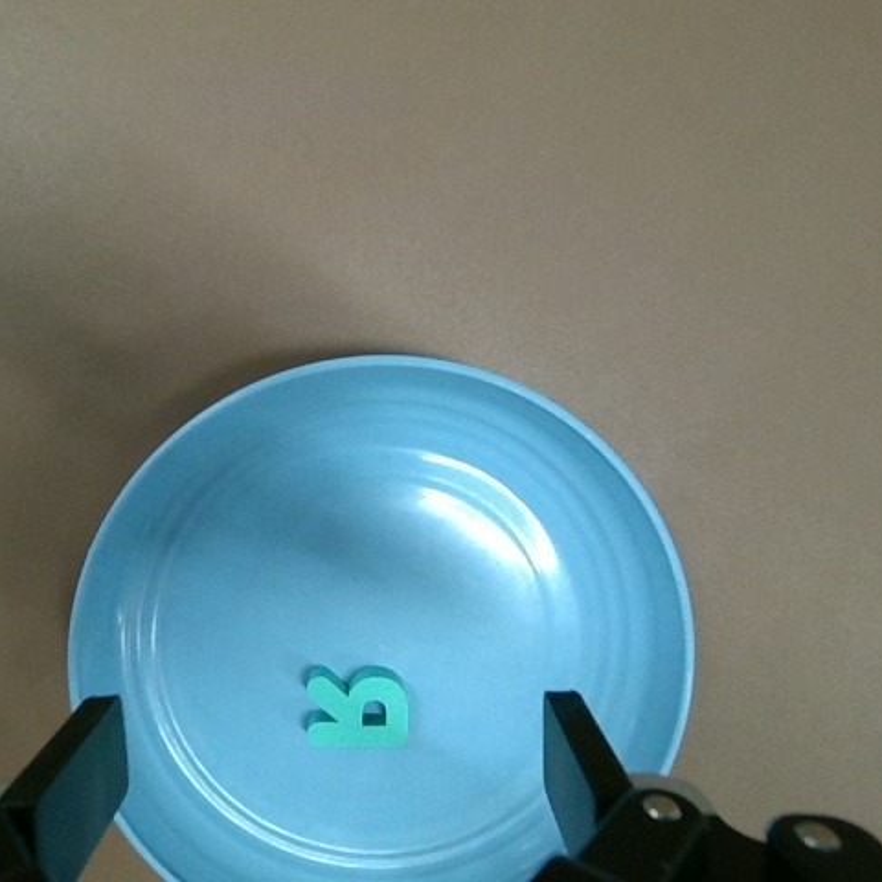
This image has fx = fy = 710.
what in-plane offset gets the end effector aligned with the blue plate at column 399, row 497 in the wrist cam view
(in millimeters) Use signs: + is right and up.
17, 33
Please tell me the depth of the blue plate as seen from the camera. (in millimeters)
237
